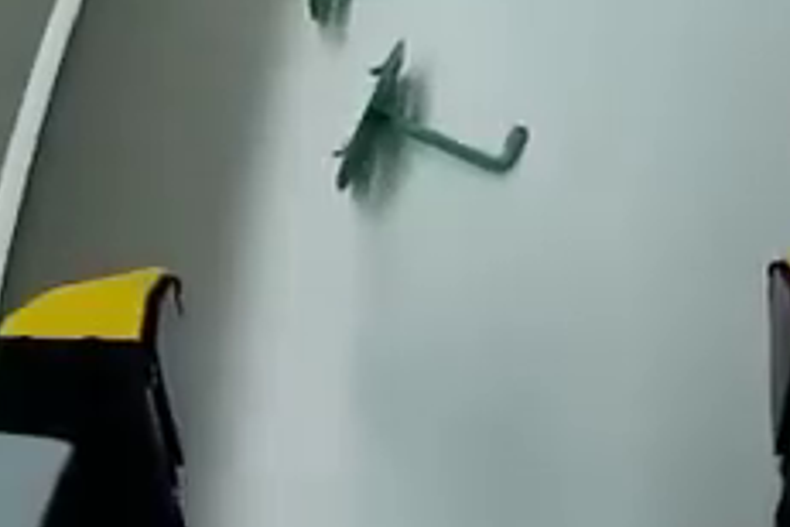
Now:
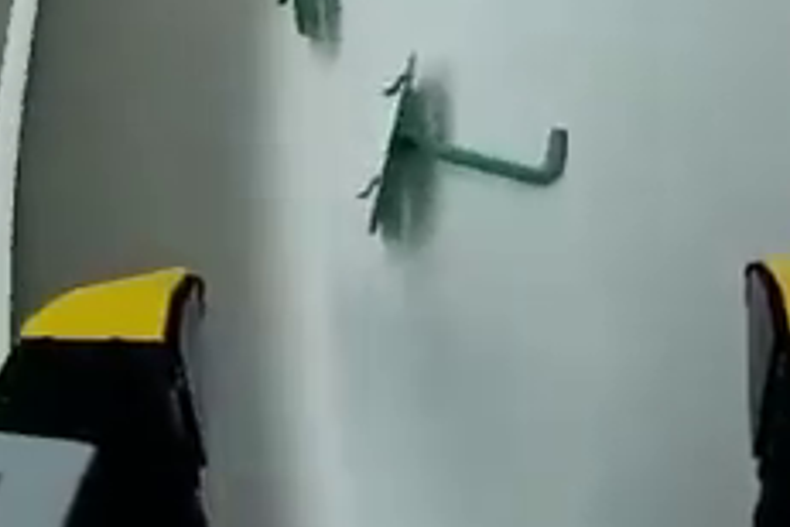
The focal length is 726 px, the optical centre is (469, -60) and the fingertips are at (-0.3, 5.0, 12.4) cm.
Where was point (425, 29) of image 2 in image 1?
[421, 28]
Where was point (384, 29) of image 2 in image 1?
[386, 27]
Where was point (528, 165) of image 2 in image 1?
[487, 153]
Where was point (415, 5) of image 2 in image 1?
[417, 9]
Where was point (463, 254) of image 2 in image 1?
[424, 226]
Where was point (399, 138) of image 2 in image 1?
[374, 111]
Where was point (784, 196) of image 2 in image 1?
[740, 214]
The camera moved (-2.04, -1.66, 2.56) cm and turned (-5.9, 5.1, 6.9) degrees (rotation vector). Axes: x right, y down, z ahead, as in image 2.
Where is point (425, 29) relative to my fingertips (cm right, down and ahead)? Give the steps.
Same point in image 1: (421, 28)
Lens distortion: small
Corrected for the turn = (421, 28) rotated by (5.9, -5.1, -6.9) degrees = (363, -38)
Shift in y = -38 − 29 = -67 px
Pixels from centre = -38 − (-60) = 22 px
Depth = (focal length × move down − pixels from centre × move ahead) ÷ shift = (726 × (-1.66) − 22 × 2.56) ÷ (-67) = (-1205.16 − 56.32) ÷ (-67) = -1261.48 ÷ (-67) = 18.8 cm
Right of the camera = (x − centre x) × depth ÷ focal length = (425 − 469) × 18.8 ÷ 726 = -1.1 cm
Down from the camera = (y − centre y) × depth ÷ focal length = (29 − (-60)) × 18.8 ÷ 726 = 2.3 cm
From the fingertips = (right, down, depth) − fingertips = (-1.1, 2.3, 18.8) − (-0.3, 5.0, 12.4) = (-0.8, -2.7, 6.4) cm
Between the fingers? no
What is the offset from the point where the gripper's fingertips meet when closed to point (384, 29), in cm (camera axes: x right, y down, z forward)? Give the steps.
Same point in image 1: (386, 27)
Lens distortion: small
Corrected for the turn = (386, 27) rotated by (5.9, -5.1, -6.9) degrees = (327, -34)
Shift in y = -34 − 29 = -63 px
Pixels from centre = -34 − (-60) = 26 px
Depth = (focal length × move down − pixels from centre × move ahead) ÷ shift = (726 × (-1.66) − 26 × 2.56) ÷ (-63) = (-1205.16 − 66.56) ÷ (-63) = -1271.72 ÷ (-63) = 20.2 cm
Right of the camera = (x − centre x) × depth ÷ focal length = (384 − 469) × 20.2 ÷ 726 = -2.4 cm
Down from the camera = (y − centre y) × depth ÷ focal length = (29 − (-60)) × 20.2 ÷ 726 = 2.5 cm
From the fingertips = (right, down, depth) − fingertips = (-2.4, 2.5, 20.2) − (-0.3, 5.0, 12.4) = (-2.1, -2.5, 7.8) cm
Between the fingers? no
